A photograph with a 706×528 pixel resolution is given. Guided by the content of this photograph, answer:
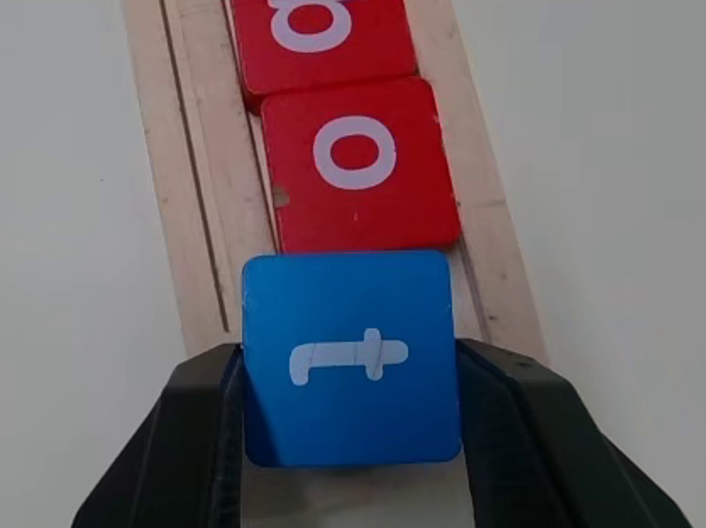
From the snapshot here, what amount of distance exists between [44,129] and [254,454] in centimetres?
8.9

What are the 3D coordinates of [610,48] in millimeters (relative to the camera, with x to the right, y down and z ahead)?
(56, -47, 154)

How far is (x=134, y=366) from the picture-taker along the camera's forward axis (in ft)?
0.418

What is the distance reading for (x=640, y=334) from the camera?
5.47 inches

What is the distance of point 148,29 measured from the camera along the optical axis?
0.130 metres

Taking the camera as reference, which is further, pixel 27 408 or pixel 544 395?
pixel 27 408

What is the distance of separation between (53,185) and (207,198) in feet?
0.123

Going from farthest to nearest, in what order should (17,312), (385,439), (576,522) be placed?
(17,312) → (385,439) → (576,522)

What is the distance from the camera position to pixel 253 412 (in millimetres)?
92

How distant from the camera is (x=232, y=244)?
121 mm

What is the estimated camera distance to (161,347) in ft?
0.421

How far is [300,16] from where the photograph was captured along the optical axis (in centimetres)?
12.0

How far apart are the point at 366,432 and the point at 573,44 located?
0.104 m

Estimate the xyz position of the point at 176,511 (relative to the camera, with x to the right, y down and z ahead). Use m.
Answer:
(-0.017, 0.024, 0.062)

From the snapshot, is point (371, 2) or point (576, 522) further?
point (371, 2)

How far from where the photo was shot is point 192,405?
0.074 meters

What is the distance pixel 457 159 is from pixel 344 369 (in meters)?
0.056

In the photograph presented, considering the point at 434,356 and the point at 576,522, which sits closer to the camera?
the point at 576,522

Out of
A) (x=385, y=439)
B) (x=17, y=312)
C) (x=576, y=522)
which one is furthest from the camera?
(x=17, y=312)

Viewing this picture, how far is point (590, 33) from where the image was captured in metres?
0.155

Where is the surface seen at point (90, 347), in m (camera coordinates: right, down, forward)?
(-0.052, 0.017, 0.128)

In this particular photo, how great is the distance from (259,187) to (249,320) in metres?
0.037
